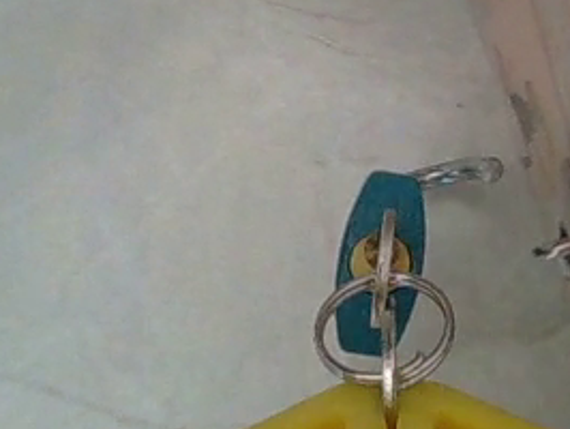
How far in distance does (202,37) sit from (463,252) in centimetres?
7.0

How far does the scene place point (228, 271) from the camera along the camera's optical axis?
172 millimetres

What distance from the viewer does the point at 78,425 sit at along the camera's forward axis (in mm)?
174

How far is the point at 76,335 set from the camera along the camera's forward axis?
17.5cm

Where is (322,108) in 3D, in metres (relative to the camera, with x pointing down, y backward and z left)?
(-0.022, -0.172, -0.008)

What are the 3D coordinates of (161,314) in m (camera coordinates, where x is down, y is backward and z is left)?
(0.019, -0.173, 0.024)

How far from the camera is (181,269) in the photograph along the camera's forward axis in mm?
173

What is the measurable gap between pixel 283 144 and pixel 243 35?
0.082 feet

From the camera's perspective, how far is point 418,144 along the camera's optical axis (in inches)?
6.63

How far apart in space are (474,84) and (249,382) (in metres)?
0.07

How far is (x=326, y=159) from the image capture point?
17.1 cm

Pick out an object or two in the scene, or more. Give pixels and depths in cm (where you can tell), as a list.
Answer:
- silver ring [384, 331]
- pale table [26, 24]: 18.3 cm
- teal padlock [386, 202]

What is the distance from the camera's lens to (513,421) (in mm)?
81

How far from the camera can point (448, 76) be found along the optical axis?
169 mm

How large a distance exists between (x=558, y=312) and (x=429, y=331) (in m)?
0.03
